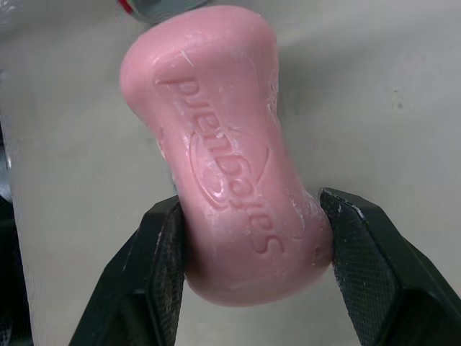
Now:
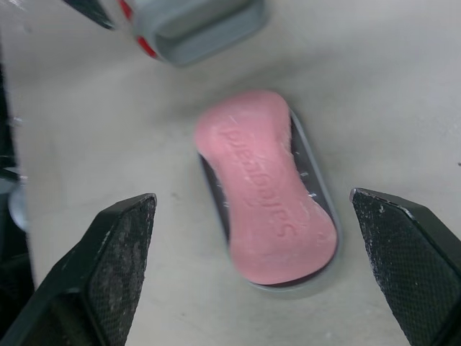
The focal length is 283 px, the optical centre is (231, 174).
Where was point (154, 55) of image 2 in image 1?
[130, 11]
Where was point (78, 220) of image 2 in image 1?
[56, 168]
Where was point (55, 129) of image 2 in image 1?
[34, 84]
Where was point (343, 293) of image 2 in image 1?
hidden
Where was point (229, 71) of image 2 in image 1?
hidden
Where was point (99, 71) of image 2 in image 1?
[77, 28]
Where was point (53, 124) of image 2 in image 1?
[32, 79]
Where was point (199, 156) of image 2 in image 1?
moved
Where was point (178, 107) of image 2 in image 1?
hidden
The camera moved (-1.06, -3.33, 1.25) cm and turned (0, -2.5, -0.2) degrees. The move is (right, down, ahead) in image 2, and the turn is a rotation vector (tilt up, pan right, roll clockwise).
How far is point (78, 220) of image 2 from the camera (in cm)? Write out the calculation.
Match in image 1: (56, 168)
Lens distortion: small
With the camera's turn undone = (56, 168) rotated by (0, 2.5, 0.2) degrees = (73, 168)
Shift in y = 168 − 220 = -52 px
Pixels from centre = 168 − 174 = -6 px
Depth = (focal length × move down − pixels from centre × move ahead) ÷ shift = (283 × (-3.33) − (-6) × 1.25) ÷ (-52) = (-942.39 − (-7.5)) ÷ (-52) = -934.89 ÷ (-52) = 18.0 cm
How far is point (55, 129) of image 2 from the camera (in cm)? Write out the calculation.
Match in image 1: (34, 84)
Lens distortion: small
With the camera's turn undone = (34, 84) rotated by (0, 2.5, 0.2) degrees = (52, 86)
Shift in y = 86 − 129 = -43 px
Pixels from centre = 86 − 174 = -88 px
Depth = (focal length × move down − pixels from centre × move ahead) ÷ shift = (283 × (-3.33) − (-88) × 1.25) ÷ (-43) = (-942.39 − (-110)) ÷ (-43) = -832.39 ÷ (-43) = 19.4 cm
